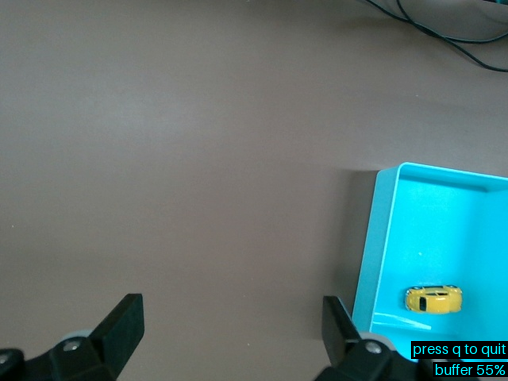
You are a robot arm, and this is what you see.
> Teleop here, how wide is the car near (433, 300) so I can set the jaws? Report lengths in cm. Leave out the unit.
4.9
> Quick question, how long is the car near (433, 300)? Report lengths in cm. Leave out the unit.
10.4
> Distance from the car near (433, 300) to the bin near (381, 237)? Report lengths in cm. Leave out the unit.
18.0
